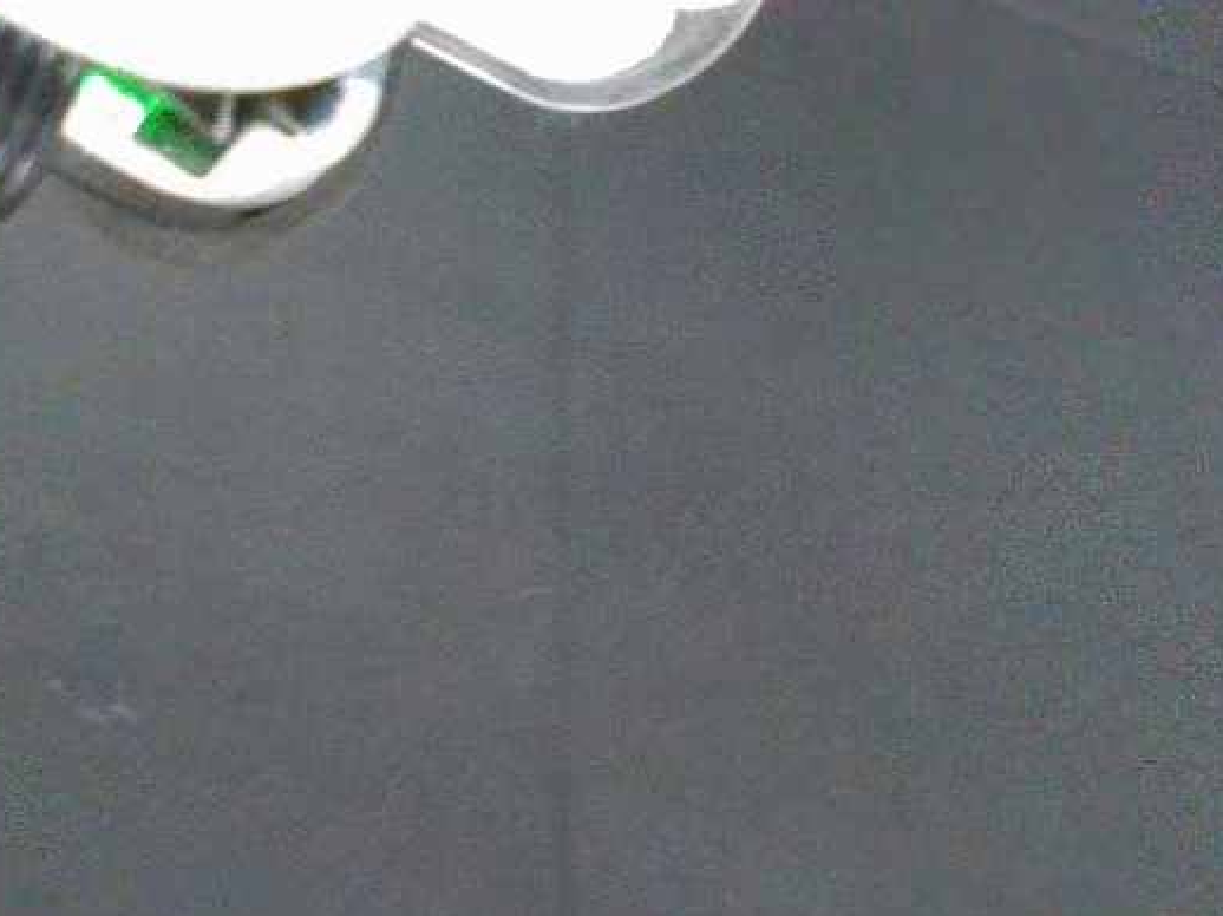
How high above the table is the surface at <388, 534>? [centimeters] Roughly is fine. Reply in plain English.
The surface at <388, 534> is 0 cm above the table.
